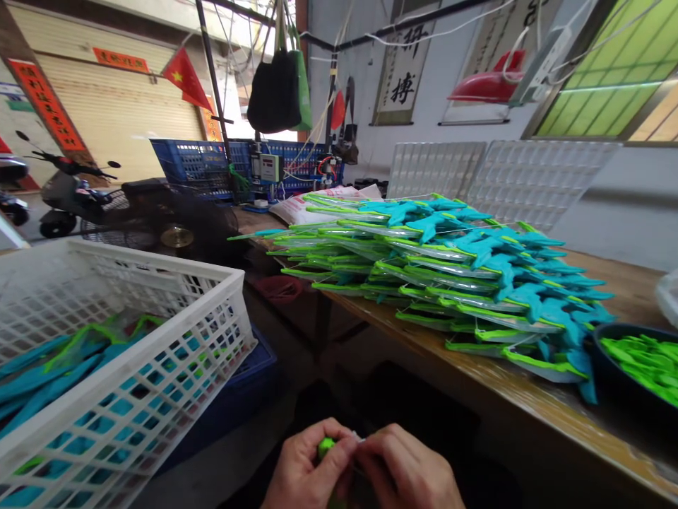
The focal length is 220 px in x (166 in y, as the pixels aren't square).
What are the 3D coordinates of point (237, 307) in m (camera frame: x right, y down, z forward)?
(-0.276, 0.190, 0.596)

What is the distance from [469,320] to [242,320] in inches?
23.86

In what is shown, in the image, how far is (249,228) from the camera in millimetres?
1113

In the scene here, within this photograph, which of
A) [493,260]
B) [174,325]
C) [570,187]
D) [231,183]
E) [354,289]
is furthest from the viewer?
[231,183]

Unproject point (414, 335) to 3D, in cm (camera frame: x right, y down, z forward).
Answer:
(17.7, 25.5, 53.6)

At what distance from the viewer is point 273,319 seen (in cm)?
136.4

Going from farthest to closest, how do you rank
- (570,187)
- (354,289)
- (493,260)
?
(570,187) > (354,289) > (493,260)

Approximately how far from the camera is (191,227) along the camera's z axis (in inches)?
66.12

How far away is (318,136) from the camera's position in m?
1.56

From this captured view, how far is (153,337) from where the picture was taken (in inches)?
14.41

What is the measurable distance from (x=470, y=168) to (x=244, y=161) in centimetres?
126.8

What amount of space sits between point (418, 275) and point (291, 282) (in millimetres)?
1225

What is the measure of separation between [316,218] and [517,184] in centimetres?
81.5

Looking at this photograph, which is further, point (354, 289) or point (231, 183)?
point (231, 183)

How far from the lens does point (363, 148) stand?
2752 millimetres

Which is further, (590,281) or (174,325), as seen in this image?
(590,281)

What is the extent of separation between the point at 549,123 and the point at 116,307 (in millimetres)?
2973

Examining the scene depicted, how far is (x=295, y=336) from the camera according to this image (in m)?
1.26

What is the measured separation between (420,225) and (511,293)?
26.8 centimetres

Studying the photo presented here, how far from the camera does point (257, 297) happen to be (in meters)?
1.49

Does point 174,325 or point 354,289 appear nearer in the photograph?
point 174,325

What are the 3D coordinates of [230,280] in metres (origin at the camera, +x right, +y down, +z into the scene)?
(-0.257, 0.082, 0.520)

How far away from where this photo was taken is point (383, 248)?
1.821ft
